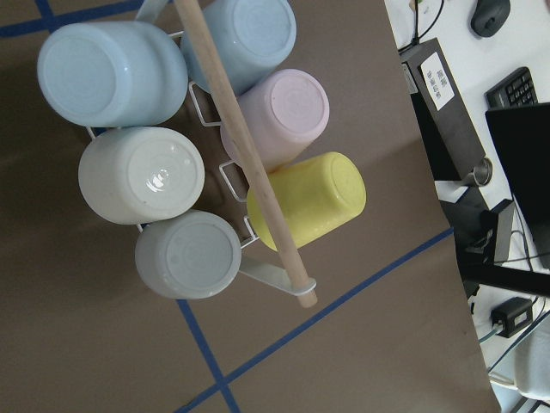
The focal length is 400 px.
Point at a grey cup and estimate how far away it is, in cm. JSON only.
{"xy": [186, 255], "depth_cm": 25.7}
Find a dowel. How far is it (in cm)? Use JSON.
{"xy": [245, 155], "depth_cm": 25.8}
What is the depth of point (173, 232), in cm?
25.4
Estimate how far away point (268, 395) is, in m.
0.475
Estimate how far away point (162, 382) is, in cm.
41.4
